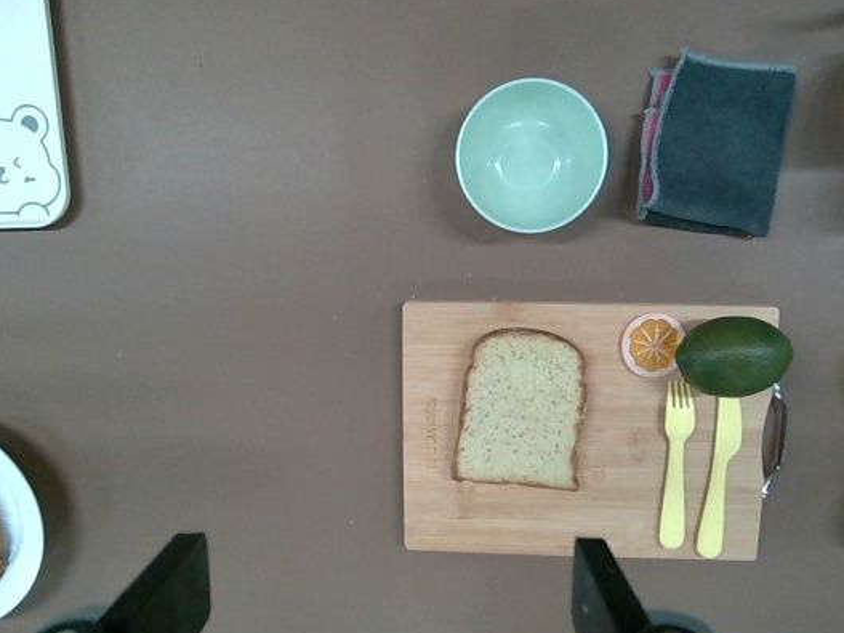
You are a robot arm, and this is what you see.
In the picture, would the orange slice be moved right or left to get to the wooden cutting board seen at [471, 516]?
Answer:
left
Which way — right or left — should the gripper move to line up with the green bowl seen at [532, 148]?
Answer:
right
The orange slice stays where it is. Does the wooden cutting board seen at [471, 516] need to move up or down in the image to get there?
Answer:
up
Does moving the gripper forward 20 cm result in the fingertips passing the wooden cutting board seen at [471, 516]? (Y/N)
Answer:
N
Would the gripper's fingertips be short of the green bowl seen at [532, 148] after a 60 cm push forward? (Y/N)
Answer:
N
